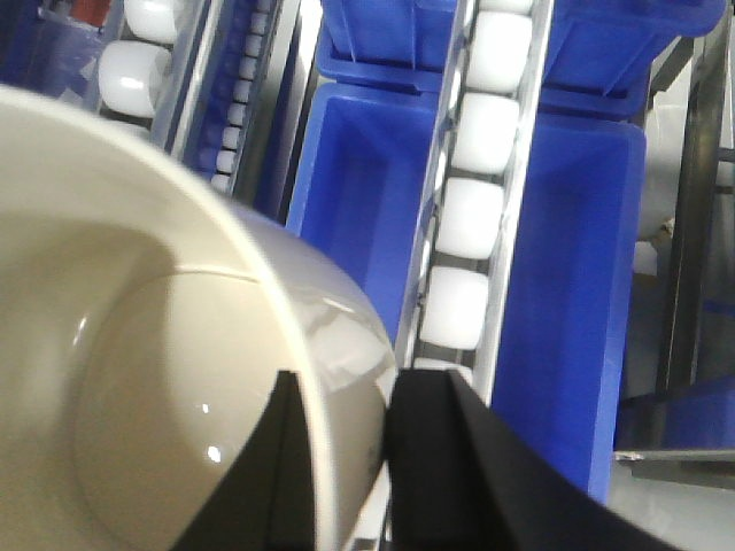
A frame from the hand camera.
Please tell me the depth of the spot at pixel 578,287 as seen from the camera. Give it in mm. Roughly 625 millimeters.
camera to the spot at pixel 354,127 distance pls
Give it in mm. Roughly 666 millimeters.
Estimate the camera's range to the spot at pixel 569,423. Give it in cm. Roughly 58.3 centimeters.
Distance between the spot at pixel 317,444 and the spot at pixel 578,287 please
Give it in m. Roughly 0.584 meters.
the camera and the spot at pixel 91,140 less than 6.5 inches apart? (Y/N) Y.
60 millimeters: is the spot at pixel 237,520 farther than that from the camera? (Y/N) Y.
